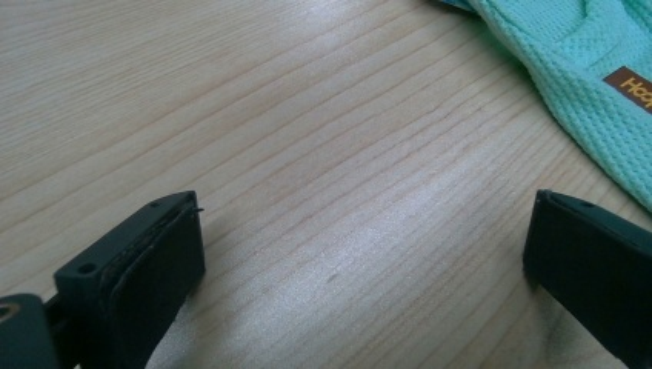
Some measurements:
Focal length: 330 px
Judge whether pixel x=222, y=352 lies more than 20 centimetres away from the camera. no
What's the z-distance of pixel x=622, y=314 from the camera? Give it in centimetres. ~6.2 centimetres
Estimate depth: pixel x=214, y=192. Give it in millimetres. ~107 millimetres
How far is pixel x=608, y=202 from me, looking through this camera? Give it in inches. ~4.1 inches
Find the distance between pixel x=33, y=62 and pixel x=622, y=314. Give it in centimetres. ~20.3 centimetres
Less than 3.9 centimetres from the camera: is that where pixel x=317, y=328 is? no
